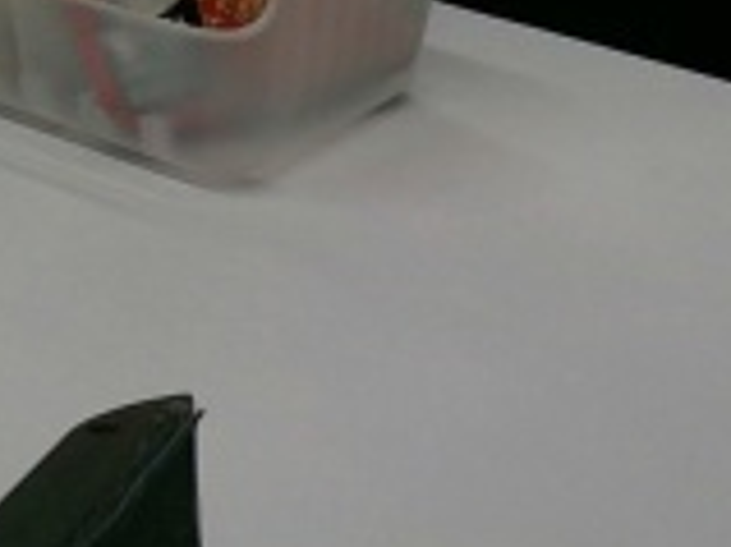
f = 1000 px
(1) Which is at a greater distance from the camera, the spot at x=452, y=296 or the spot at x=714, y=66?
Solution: The spot at x=714, y=66.
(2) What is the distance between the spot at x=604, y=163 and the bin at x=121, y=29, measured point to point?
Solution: 17.6 centimeters.
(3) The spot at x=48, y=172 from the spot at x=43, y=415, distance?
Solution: 12.4 centimeters.
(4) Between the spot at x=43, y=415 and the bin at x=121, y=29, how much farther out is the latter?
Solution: 8.4 centimeters.
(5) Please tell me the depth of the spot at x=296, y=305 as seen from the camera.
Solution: 27.1 centimeters.
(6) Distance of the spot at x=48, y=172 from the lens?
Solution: 32.8 centimeters.
